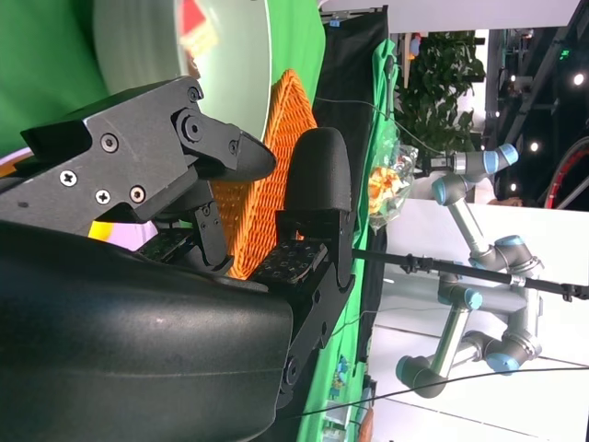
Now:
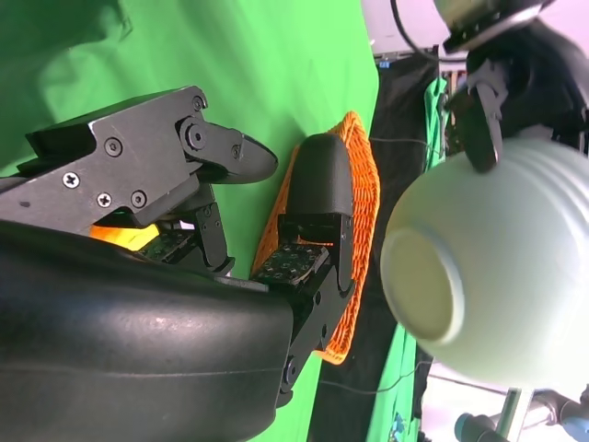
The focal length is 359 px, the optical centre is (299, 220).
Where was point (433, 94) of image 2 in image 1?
[381, 55]
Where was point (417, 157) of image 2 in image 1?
[364, 117]
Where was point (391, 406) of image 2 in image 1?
[336, 350]
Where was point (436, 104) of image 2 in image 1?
[384, 66]
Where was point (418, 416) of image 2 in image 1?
[363, 360]
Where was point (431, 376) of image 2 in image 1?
[376, 325]
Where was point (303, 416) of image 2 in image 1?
hidden
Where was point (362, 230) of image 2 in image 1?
hidden
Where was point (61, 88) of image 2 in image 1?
out of view
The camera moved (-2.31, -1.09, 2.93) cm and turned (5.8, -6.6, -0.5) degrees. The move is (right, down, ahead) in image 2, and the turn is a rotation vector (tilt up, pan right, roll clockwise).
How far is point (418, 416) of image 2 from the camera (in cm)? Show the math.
Match in image 1: (363, 360)
Lens distortion: small
Without the rotation = (363, 360) rotated by (-5.8, 6.6, 0.5) degrees = (409, 409)
Parallax in x = 409 − 418 = -9 px, too small to triangulate
Depth ≈ 125.1 cm
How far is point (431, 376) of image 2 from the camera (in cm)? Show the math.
Match in image 1: (376, 325)
Lens distortion: small
Without the rotation = (376, 325) rotated by (-5.8, 6.6, 0.5) degrees = (423, 371)
Parallax in x = 423 − 431 = -8 px, too small to triangulate
Depth ≈ 178.8 cm
